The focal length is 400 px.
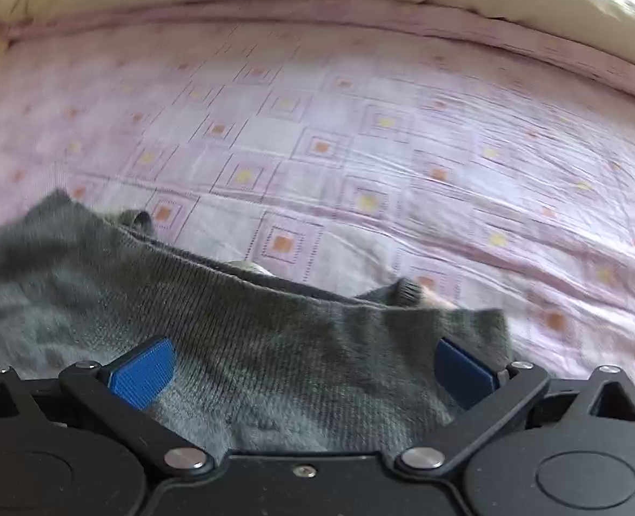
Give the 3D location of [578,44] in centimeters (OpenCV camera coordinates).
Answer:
(29.9, -23.9, 33.9)

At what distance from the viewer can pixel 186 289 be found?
198mm

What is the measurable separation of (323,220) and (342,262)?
31 mm

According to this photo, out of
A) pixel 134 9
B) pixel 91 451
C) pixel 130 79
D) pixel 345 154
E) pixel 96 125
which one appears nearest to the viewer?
pixel 91 451

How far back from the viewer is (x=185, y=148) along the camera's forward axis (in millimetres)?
280

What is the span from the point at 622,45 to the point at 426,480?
51.3 cm

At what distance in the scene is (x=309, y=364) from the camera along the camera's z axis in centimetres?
18.3

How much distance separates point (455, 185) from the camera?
25.5 centimetres

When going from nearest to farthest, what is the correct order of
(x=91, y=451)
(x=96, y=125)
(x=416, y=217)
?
1. (x=91, y=451)
2. (x=416, y=217)
3. (x=96, y=125)

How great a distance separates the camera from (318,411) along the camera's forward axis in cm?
17.4

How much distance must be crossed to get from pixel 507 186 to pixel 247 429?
0.224m

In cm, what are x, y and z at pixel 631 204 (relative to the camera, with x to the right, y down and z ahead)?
(25.2, -4.0, 25.0)

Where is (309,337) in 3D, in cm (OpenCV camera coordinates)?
(-0.3, 3.7, 18.7)

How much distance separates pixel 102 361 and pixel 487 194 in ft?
0.826

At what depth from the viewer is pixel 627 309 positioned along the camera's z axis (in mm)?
201

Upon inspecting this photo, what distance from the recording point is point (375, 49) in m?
0.358

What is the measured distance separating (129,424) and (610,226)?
1.009 feet

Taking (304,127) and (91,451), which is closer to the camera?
(91,451)

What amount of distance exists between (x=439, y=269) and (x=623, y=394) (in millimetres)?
154

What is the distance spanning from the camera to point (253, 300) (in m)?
0.192

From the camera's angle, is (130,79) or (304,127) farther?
(130,79)

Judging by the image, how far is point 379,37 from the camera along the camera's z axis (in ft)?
1.229

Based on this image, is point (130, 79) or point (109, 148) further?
point (130, 79)
